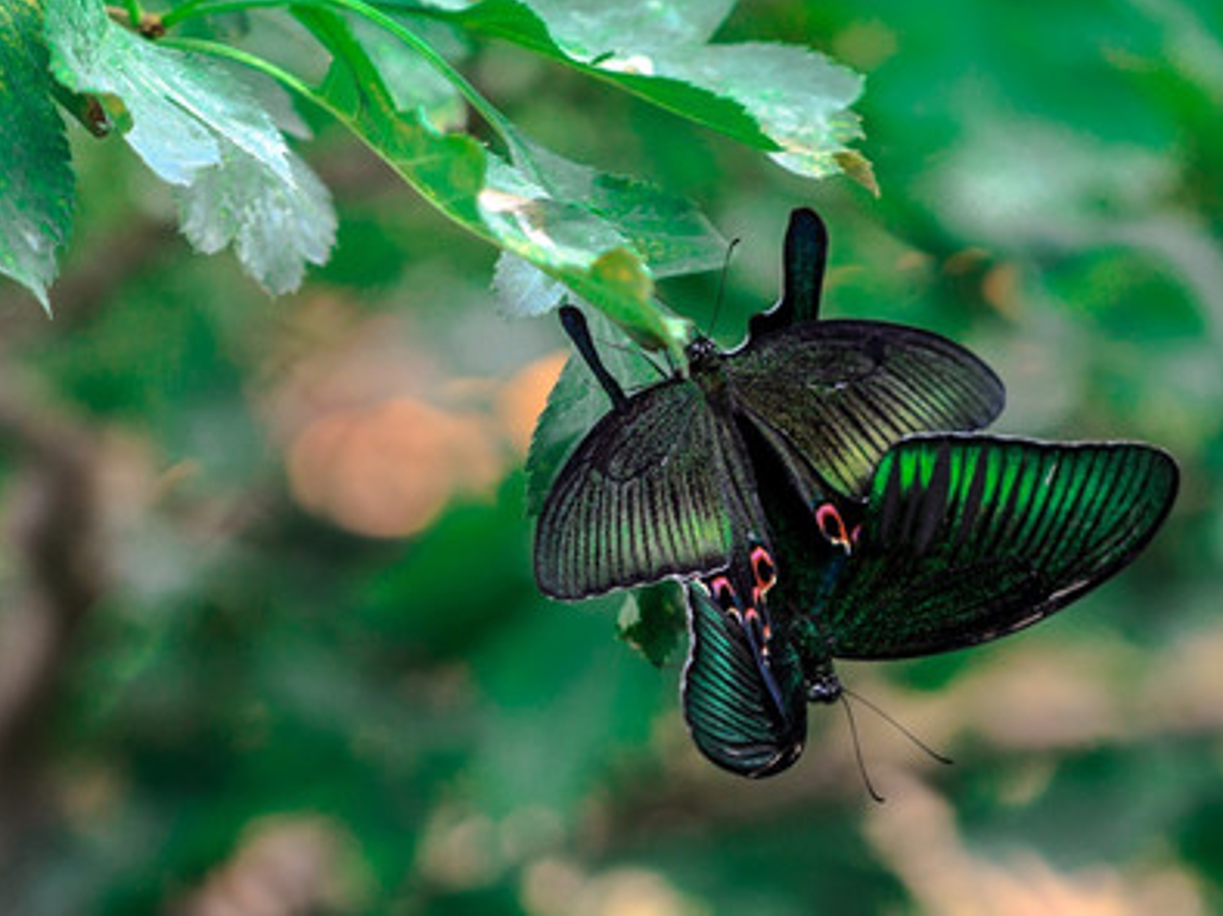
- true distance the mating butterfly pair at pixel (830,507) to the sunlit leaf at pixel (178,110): 12 cm
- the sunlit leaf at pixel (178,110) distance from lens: 43 cm
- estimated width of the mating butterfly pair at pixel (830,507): 10 cm
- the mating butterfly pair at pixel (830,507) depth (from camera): 44 cm
